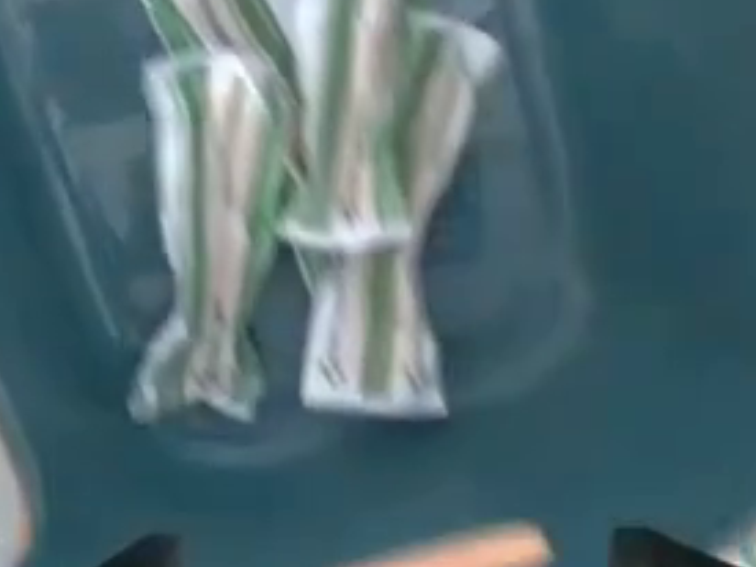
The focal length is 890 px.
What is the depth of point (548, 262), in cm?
20.3
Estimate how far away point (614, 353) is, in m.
0.203
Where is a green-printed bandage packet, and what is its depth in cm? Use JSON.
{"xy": [218, 94], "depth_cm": 18.6}
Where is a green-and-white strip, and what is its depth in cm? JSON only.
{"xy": [369, 372], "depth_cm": 20.5}
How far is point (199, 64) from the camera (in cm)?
18.5
